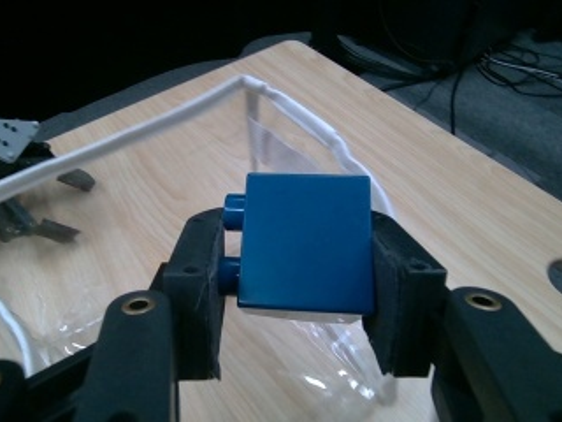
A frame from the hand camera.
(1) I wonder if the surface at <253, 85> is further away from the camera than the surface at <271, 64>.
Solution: No
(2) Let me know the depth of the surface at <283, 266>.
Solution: About 9.1 centimeters
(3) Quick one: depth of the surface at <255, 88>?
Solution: About 24.0 centimeters
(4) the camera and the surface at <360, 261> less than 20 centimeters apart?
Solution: Yes
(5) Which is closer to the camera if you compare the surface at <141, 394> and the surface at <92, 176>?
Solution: The surface at <141, 394>
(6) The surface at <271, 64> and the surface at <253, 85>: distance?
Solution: About 43.6 centimeters
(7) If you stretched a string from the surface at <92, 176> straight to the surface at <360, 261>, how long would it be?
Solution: About 47.2 centimeters
